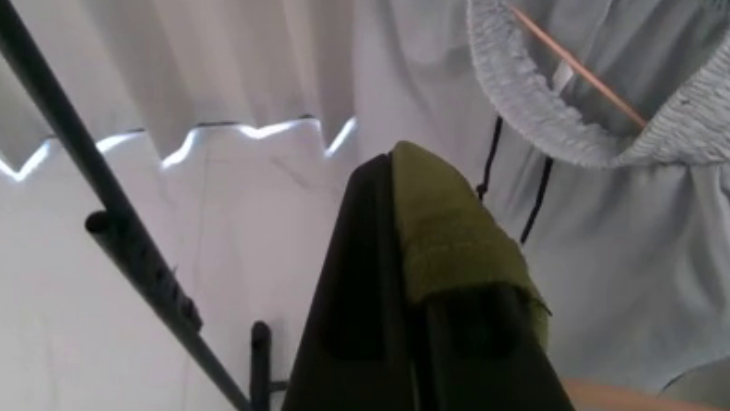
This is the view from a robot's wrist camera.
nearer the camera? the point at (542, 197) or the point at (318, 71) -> the point at (542, 197)
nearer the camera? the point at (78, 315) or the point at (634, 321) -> the point at (634, 321)
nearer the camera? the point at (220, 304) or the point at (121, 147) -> the point at (220, 304)
